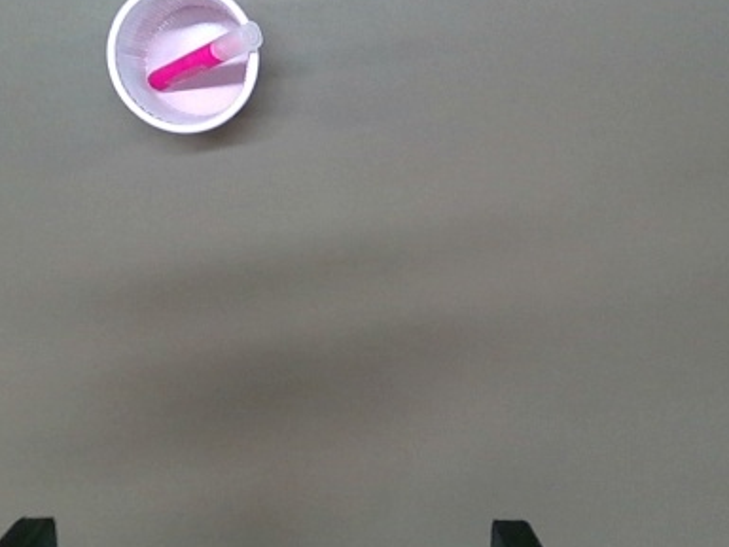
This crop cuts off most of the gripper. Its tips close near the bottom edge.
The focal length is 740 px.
how far is the pink marker located at (239,40) off the gripper centerline, left or right in m? 0.040 m to the left.
Homework: given the wrist camera view, must the robot's hand move up or down to point directly at the pink marker located at (239,40)? Up.
What's the forward offset of the pink marker located at (239,40) from the fingertips along the tool axis in m? 0.286 m.
